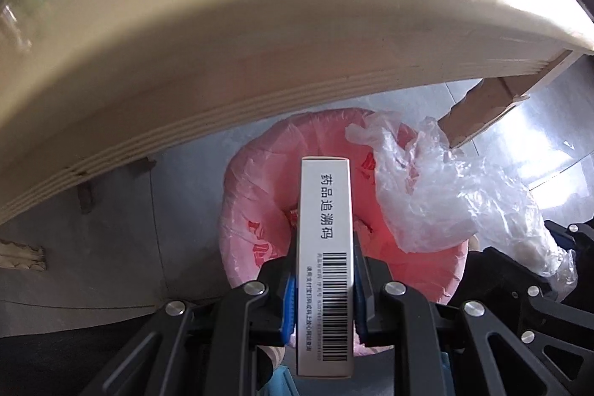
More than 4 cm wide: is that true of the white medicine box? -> no
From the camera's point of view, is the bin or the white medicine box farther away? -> The bin is the more distant one.
